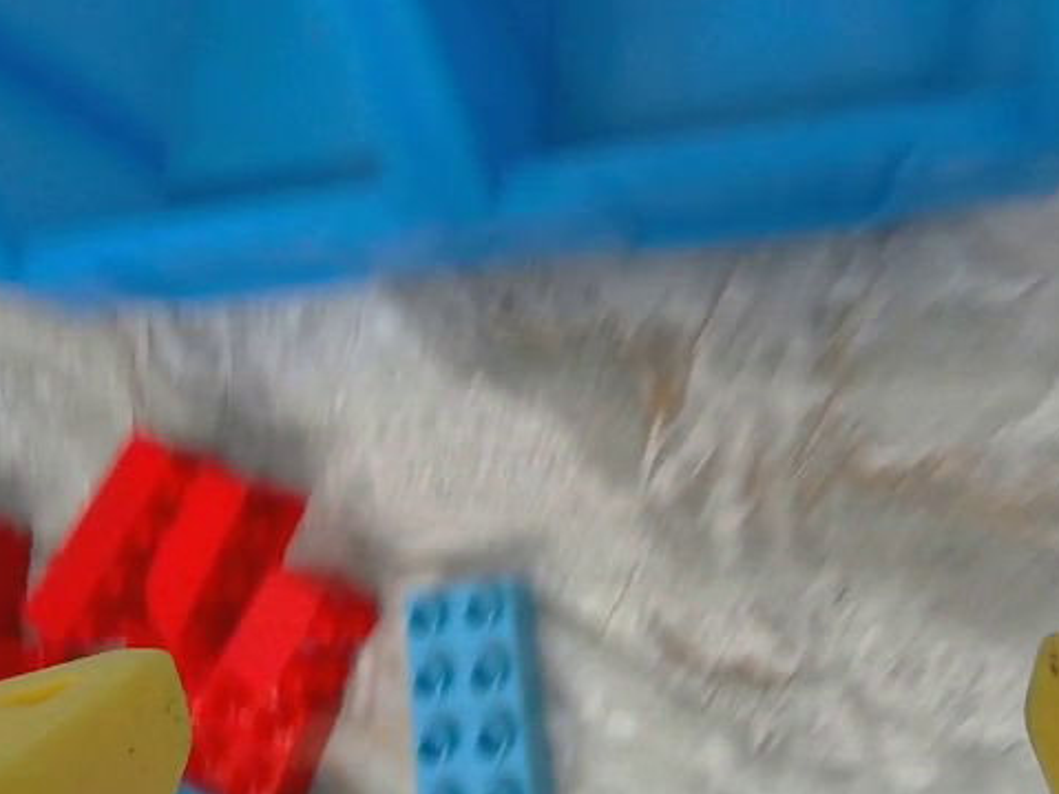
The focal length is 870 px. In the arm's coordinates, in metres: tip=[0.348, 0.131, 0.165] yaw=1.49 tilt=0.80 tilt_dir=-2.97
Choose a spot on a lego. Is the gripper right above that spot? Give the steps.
Lego: at (474, 664)
Where the gripper would land: (750, 659)
Error right in the image ≈ -0.069 m
Error up in the image ≈ 0.000 m
Image right, in the arm's axes = (cos(yaw), sin(yaw)) = (cos(1.49), sin(1.49)) = (0.081, 0.997)
Image up, in the arm's axes = (-sin(yaw), cos(yaw)) = (-0.997, 0.081)
Move = error right × image right + error up × image up = -0.069 × (0.081, 0.997) + 0.000 × (-0.997, 0.081) = (-0.006, -0.069) m
New position = tip + move = (0.348, 0.131) + (-0.006, -0.069) = (0.342, 0.062) m
Length of the move = √((-0.006)² + (-0.069)²) = 0.069 m
Lined up (within 0.02 m)? 0.069 ≥ 0.02, so no
